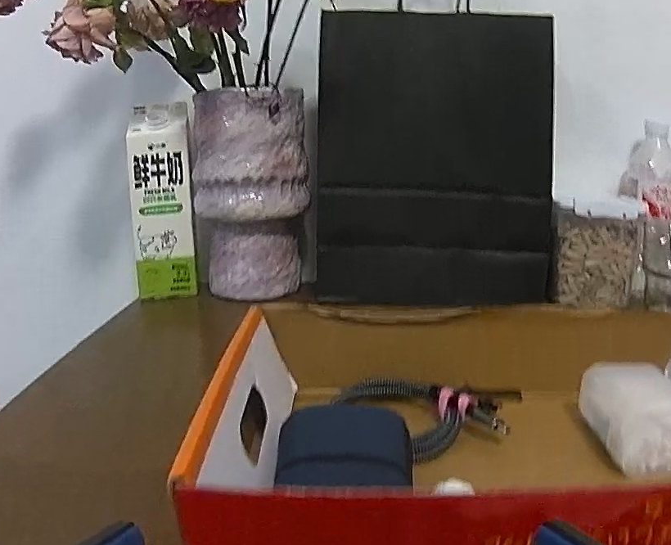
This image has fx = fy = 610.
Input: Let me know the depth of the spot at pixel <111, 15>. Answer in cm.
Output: About 56.2 cm
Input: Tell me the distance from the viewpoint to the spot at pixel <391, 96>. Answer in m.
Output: About 0.640 m
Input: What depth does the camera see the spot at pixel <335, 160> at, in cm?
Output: About 65.9 cm
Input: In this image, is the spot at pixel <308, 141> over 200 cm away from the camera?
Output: No
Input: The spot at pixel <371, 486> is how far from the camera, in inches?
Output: About 10.8 in
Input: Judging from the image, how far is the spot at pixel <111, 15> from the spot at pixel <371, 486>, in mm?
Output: About 529 mm
